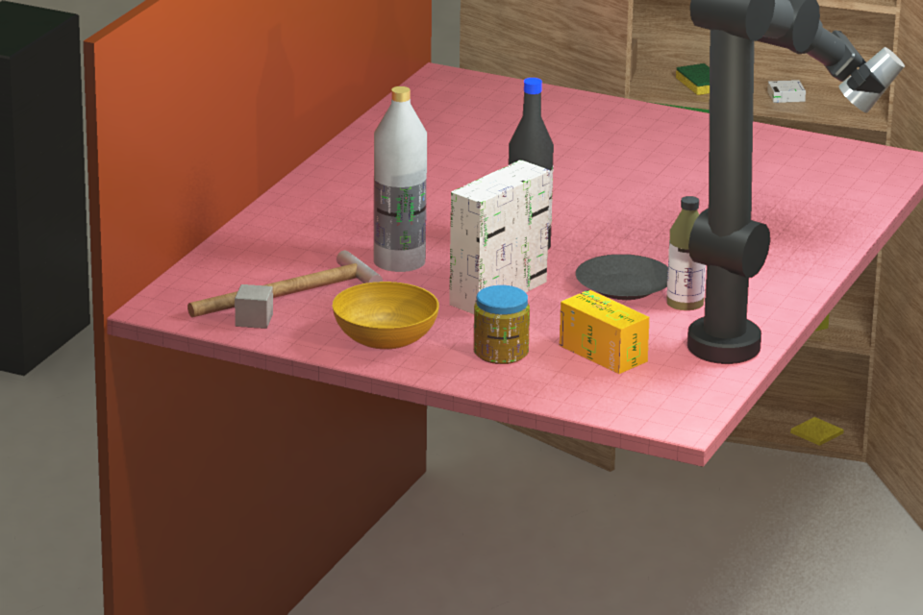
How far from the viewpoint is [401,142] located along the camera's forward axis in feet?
18.299

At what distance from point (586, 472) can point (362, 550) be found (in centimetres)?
55.6

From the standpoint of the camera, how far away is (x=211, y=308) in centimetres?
551.0

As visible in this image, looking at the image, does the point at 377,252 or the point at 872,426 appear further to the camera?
the point at 872,426

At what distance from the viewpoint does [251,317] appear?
5472 millimetres

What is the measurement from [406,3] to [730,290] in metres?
1.271

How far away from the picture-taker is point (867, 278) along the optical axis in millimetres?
6996

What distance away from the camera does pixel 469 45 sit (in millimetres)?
6825

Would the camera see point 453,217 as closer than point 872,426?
Yes

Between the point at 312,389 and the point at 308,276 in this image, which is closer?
the point at 308,276

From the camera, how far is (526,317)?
5.358 metres

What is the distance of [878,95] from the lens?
5.631 meters

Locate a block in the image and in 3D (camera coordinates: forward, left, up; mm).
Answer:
(254, 306), at (5462, 334, 2)

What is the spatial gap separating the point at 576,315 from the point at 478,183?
0.294 metres

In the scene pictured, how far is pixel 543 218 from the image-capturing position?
5.589 metres

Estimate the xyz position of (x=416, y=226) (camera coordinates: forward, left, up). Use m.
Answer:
(5.654, 0.075, 0.135)

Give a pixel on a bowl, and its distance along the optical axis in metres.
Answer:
(386,313), 5.499 metres

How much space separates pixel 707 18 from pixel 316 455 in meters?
1.588

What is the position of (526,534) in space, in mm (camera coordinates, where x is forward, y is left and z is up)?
(6704, -128, -449)
